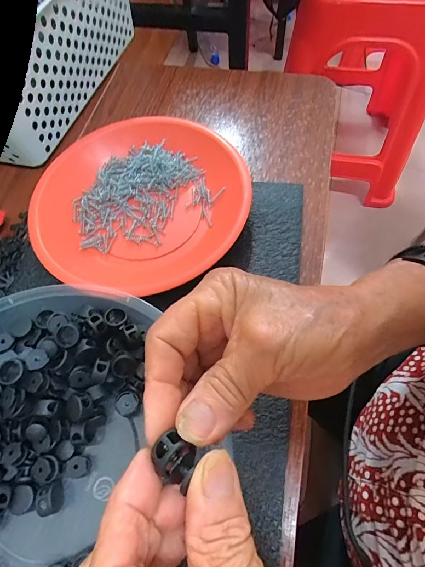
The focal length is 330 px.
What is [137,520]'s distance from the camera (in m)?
0.11

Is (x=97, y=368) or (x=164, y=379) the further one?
(x=97, y=368)

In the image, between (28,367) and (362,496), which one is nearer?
(28,367)

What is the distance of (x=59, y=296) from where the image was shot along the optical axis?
0.25 metres

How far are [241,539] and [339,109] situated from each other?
4.013 ft

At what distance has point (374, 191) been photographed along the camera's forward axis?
2.896ft

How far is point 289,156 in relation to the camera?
0.35 m

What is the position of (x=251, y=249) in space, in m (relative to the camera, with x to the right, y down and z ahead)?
(0.035, -0.030, 0.291)

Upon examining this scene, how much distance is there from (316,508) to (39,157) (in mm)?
576

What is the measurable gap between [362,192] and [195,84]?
2.147 feet

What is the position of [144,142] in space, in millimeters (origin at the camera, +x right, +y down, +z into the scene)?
(-69, -142, 331)

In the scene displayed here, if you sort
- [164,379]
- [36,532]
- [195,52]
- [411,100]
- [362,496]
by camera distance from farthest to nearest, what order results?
[195,52]
[411,100]
[362,496]
[36,532]
[164,379]

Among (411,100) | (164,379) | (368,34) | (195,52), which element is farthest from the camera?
(195,52)

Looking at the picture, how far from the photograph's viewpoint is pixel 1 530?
0.21 metres

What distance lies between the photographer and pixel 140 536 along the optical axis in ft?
0.37

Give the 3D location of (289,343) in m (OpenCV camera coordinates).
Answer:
(0.032, 0.025, 0.136)

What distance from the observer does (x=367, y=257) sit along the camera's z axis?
2.930 feet

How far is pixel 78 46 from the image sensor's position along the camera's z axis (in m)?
0.35

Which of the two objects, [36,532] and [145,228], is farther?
[145,228]

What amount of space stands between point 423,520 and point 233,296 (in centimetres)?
21.3

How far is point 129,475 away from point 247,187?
238mm

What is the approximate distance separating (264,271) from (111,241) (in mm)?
142

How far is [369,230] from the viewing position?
3.022 ft
